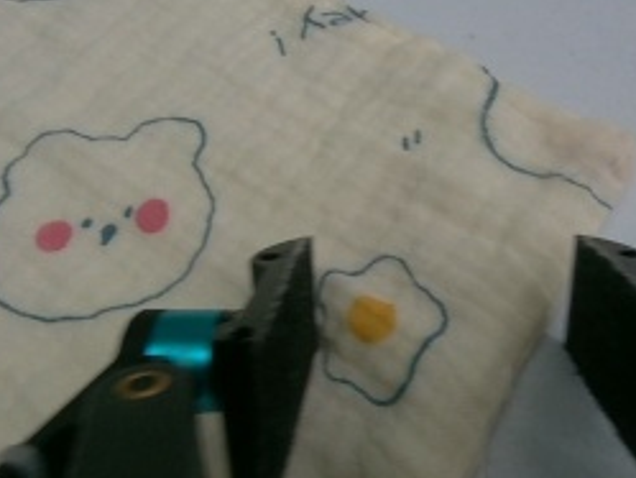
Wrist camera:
The distance between the lens and the surface at (185, 290) is 11.6cm.
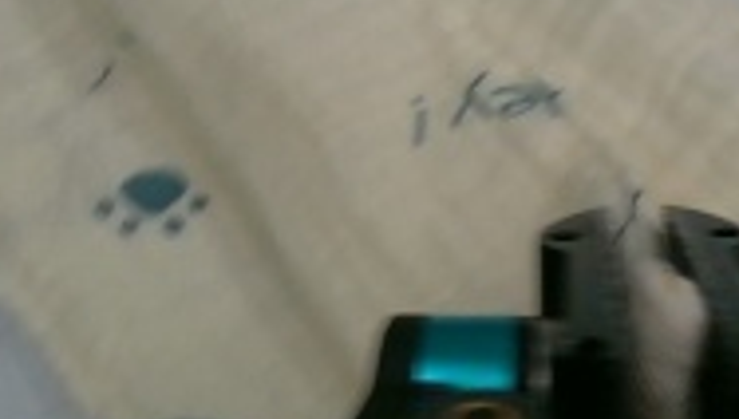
The distance between the lens and the surface at (535, 361) is 7.7cm.
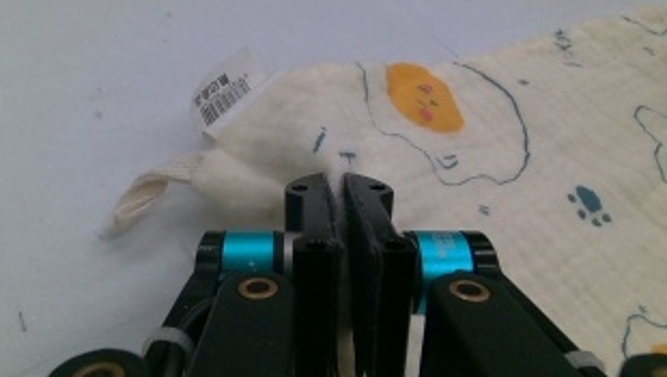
The distance between the lens and the surface at (35, 171) is 13.1cm.
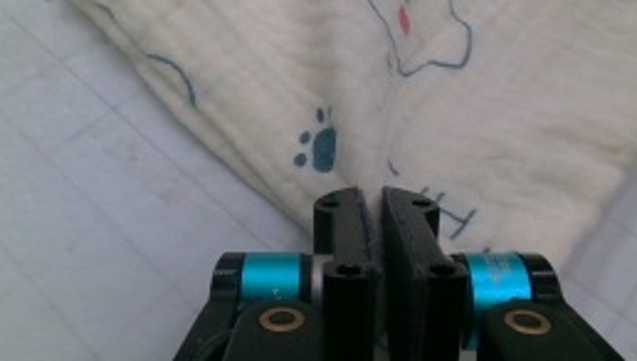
The distance between the lens and the surface at (62, 174) is 12.6cm.
